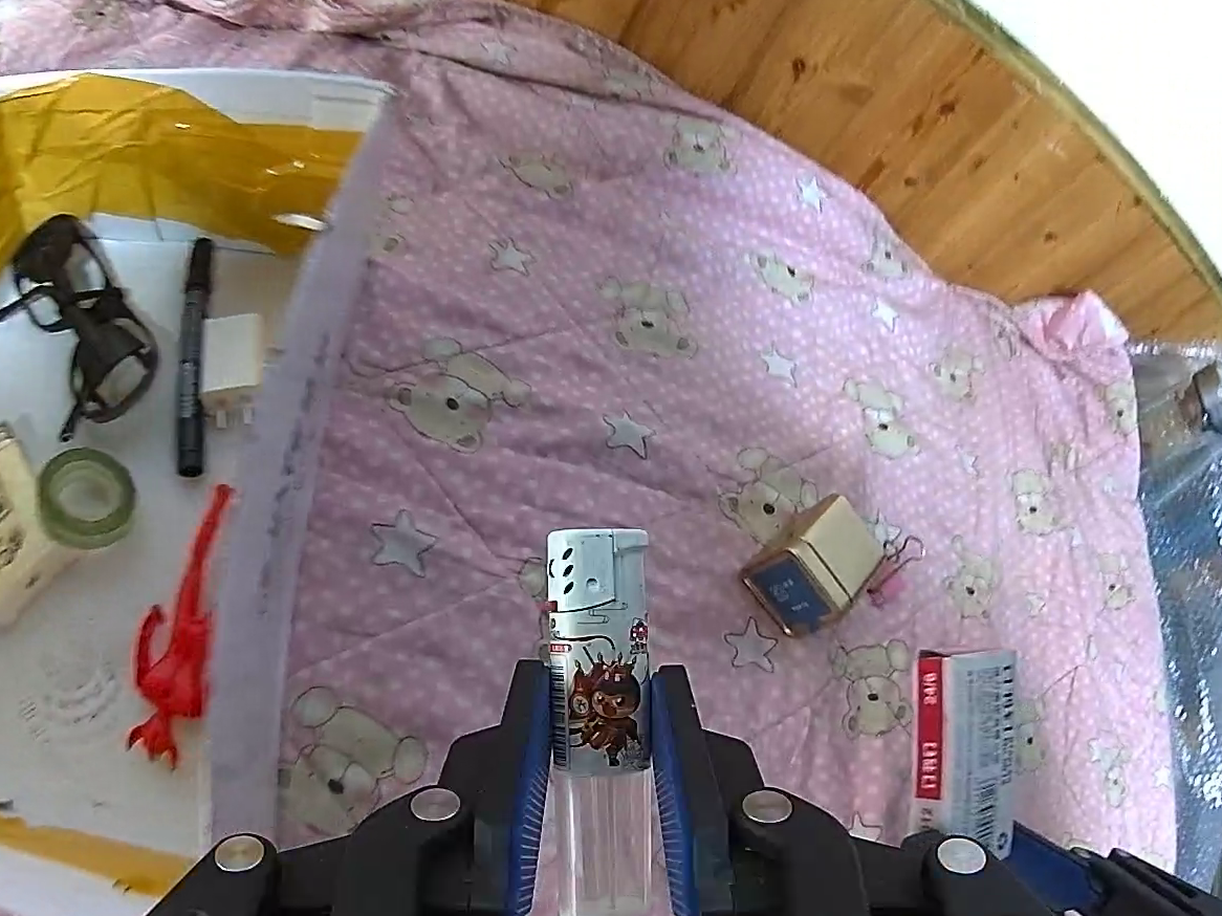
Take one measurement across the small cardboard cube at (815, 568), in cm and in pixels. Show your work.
True span ≈ 6.8 cm
Edge pixels: (767, 611), (865, 524)
Span in pixels = √((865 − 767)² + (611 − 524)²) = 131 px
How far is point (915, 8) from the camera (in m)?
0.300
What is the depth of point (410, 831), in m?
0.073
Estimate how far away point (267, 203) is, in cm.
26.5
